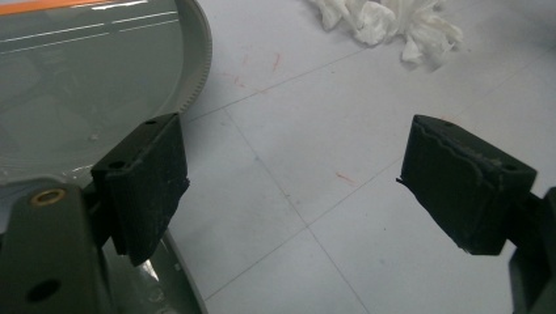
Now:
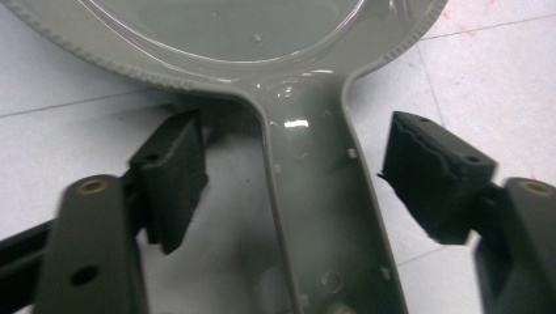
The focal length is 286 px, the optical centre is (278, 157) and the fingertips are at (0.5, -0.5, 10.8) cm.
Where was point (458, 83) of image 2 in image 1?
[262, 126]
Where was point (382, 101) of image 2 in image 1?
[204, 154]
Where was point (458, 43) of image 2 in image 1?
[256, 100]
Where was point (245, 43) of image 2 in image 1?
[83, 143]
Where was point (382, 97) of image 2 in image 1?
[204, 151]
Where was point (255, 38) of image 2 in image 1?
[92, 138]
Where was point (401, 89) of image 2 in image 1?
[219, 141]
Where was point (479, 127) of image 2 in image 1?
[285, 151]
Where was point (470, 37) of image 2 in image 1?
[263, 94]
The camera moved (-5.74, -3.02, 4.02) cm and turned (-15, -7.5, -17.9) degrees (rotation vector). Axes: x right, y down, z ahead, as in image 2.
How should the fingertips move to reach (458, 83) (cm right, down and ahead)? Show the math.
In image 1: (262, 126)
Lens distortion: small
Corrected for the turn = (262, 126) rotated by (15, 7.5, 17.9) degrees = (323, 49)
Parallax in x = 323 - 458 = -135 px
Pixels from centre = 323 - 278 = 45 px
Depth = (focal length * move right - pixels from centre * move ahead) / parallax = (286 * (-5.74) - 45 * 4.02) / (-135) = (-1641.64 - 180.9) / (-135) = -1822.54 / (-135) = 13.5 cm
Right of the camera = (x - centre x) * depth / focal length = (458 - 278) * 13.5 / 286 = 8.5 cm
Down from the camera = (y - centre y) * depth / focal length = (83 - 157) * 13.5 / 286 = -3.5 cm
Offset = (right, down, depth) - fingertips = (8.5, -3.5, 13.5) - (0.5, -0.5, 10.8) = (8.0, -3.0, 2.7) cm
If I closed now, would that point be between the fingertips? no
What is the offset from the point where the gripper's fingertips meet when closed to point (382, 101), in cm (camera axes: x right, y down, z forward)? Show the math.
In image 1: (204, 154)
Lens distortion: small
Corrected for the turn = (204, 154) rotated by (15, 7.5, 17.9) degrees = (256, 62)
Parallax in x = 256 - 382 = -126 px
Pixels from centre = 256 - 278 = -22 px
Depth = (focal length * move right - pixels from centre * move ahead) / parallax = (286 * (-5.74) - (-22) * 4.02) / (-126) = (-1641.64 - (-88.44)) / (-126) = -1553.2 / (-126) = 12.3 cm
Right of the camera = (x - centre x) * depth / focal length = (382 - 278) * 12.3 / 286 = 4.5 cm
Down from the camera = (y - centre y) * depth / focal length = (101 - 157) * 12.3 / 286 = -2.4 cm
Offset = (right, down, depth) - fingertips = (4.5, -2.4, 12.3) - (0.5, -0.5, 10.8) = (4.0, -1.9, 1.5) cm
If I closed now, would that point be between the fingertips? no
